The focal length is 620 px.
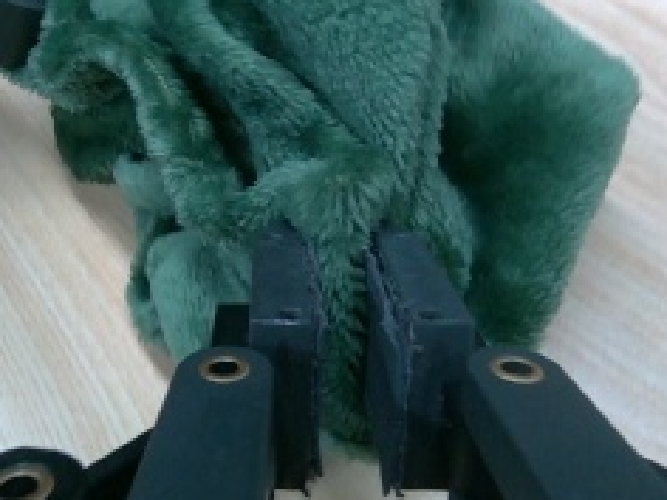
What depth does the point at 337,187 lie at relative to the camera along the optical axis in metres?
0.090

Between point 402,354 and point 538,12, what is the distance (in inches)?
3.69

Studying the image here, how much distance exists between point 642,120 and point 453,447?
0.134 m

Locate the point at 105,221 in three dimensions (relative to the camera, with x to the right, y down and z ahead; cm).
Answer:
(-6.9, -0.9, 18.0)

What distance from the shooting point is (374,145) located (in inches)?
3.80

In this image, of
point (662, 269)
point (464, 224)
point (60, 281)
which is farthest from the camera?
point (60, 281)

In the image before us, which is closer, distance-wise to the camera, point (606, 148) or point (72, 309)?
point (606, 148)

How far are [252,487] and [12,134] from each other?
197 mm

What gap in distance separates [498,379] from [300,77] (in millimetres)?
58

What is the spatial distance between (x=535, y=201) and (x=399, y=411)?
75 mm

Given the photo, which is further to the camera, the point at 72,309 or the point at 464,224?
the point at 72,309

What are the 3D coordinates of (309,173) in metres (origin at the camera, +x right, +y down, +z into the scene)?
(-0.004, -0.012, 0.093)

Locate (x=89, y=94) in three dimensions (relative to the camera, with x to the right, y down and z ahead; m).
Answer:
(-0.060, -0.038, 0.145)

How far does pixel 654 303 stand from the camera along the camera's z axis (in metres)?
0.147

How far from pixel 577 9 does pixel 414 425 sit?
168 millimetres

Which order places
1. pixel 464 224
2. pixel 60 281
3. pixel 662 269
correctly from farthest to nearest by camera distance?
1. pixel 60 281
2. pixel 662 269
3. pixel 464 224

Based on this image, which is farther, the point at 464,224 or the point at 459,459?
the point at 464,224

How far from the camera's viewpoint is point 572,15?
19.5 centimetres

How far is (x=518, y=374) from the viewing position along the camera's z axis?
7.1 cm

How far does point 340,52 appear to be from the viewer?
0.315 feet

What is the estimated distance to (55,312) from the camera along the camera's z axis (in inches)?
6.57

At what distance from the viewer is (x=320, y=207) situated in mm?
89

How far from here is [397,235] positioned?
0.093 metres
